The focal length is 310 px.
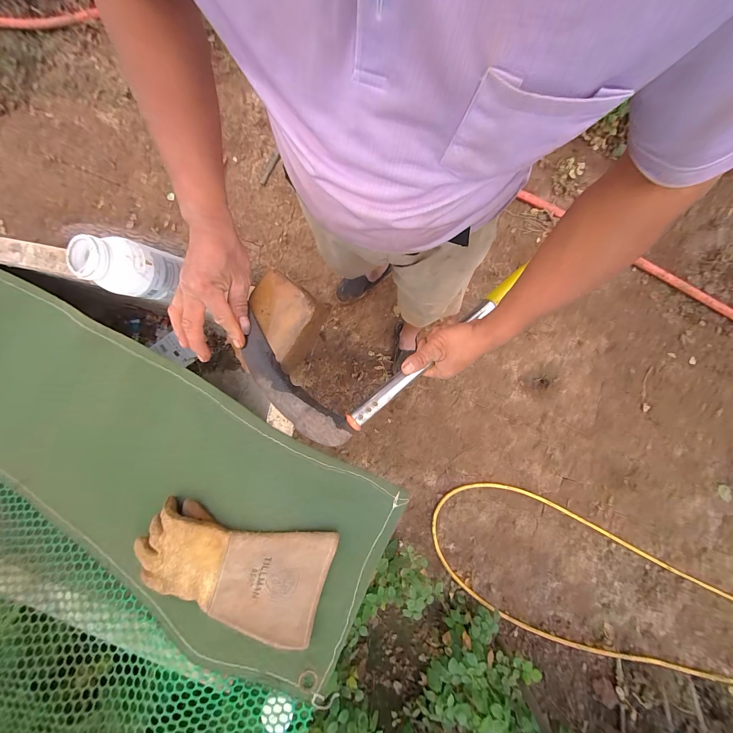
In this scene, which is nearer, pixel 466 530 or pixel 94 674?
pixel 94 674

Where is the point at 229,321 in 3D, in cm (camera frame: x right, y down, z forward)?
(-16.0, -5.2, 36.3)

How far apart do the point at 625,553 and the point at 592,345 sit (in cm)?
75.3

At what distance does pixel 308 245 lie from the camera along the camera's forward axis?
1282 mm

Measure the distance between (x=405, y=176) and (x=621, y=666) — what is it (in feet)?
5.189

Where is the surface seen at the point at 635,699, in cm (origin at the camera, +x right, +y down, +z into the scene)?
(84.4, 104.7, 97.6)

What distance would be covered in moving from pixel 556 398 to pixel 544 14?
1.239 m

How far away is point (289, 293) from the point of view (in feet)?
1.298

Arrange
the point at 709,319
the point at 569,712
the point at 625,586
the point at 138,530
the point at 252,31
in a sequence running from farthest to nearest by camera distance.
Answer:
the point at 709,319
the point at 625,586
the point at 569,712
the point at 138,530
the point at 252,31

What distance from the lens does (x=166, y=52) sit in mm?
285

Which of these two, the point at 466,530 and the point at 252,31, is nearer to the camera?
the point at 252,31

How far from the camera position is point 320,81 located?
22.3 cm

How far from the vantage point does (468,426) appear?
1.176 m

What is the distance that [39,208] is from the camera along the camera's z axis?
134.3cm

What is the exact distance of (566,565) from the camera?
1126 millimetres

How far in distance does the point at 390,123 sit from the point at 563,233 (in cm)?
21.7

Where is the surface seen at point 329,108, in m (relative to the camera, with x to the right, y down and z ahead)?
(-0.029, -0.199, 0.240)

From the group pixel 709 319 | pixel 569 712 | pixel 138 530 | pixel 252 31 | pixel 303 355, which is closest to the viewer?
pixel 252 31

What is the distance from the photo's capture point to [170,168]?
32.4 centimetres

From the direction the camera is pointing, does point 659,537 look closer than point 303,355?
No

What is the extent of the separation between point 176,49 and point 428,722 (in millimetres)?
1810

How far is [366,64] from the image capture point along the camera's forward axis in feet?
0.666

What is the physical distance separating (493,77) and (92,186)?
1787mm
